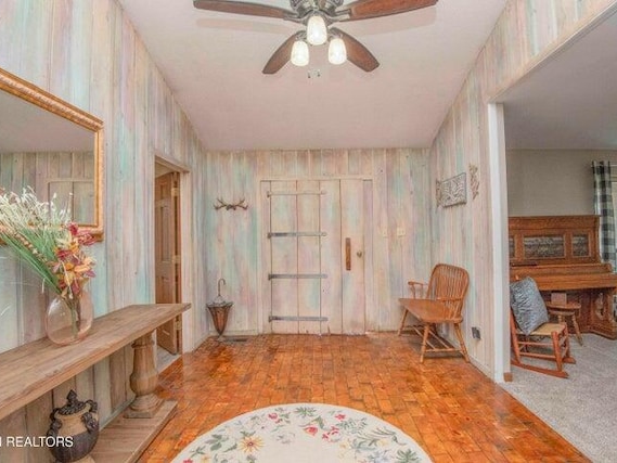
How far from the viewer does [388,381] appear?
2.65 meters

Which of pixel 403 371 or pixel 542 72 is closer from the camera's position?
pixel 542 72

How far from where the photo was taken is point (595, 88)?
8.52 ft

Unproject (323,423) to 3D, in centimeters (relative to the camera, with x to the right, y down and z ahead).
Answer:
(10, 123, 208)

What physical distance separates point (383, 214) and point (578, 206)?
108 inches

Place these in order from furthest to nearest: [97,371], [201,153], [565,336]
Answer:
1. [201,153]
2. [565,336]
3. [97,371]

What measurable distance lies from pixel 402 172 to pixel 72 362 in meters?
3.67

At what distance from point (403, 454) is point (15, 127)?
2.56 metres

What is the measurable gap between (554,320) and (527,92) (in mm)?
2695

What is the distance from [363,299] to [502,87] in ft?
8.66

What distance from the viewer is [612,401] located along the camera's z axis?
2202 mm

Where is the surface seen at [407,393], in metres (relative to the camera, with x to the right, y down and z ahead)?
(0.75, 1.23, 2.44)

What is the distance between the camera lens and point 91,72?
211cm

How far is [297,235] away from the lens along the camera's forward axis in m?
4.06

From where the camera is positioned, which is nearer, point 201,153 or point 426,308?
point 426,308

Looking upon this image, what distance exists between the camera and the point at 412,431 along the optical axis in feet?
6.42

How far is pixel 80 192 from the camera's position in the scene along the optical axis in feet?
6.46

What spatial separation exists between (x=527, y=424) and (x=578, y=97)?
2.69m

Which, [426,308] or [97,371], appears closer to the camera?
[97,371]

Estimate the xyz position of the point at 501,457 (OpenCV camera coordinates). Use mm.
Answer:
(1044, 1217, 1710)

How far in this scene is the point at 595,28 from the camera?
1747mm

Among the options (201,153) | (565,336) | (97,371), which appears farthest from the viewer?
(201,153)

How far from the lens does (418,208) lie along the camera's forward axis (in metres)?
4.03
